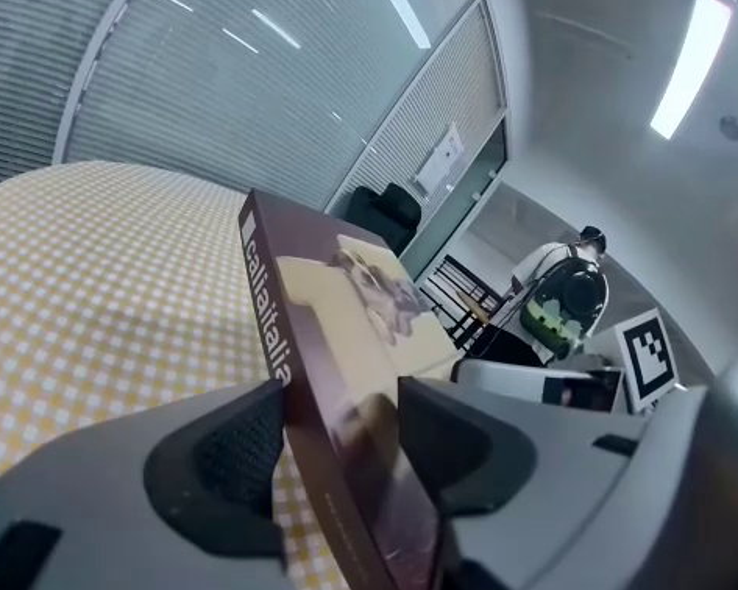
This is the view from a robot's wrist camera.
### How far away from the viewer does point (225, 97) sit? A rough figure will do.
Roughly 20in.

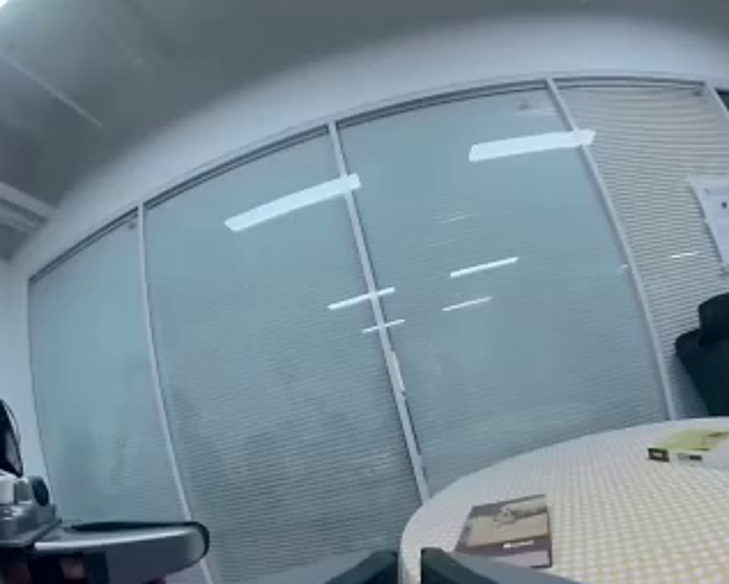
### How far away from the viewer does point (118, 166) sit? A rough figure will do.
Roughly 76in.

